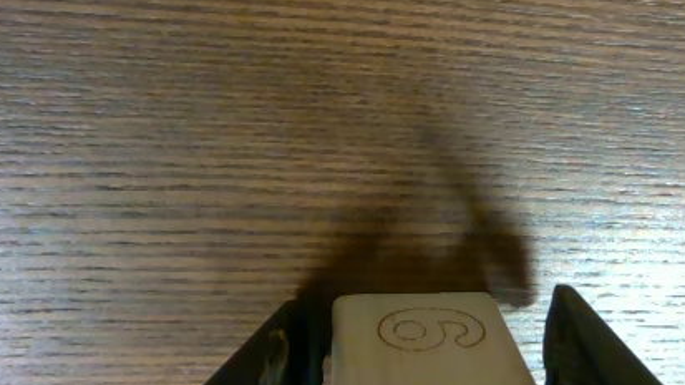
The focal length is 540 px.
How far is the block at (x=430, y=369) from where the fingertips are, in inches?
approx 0.7 in
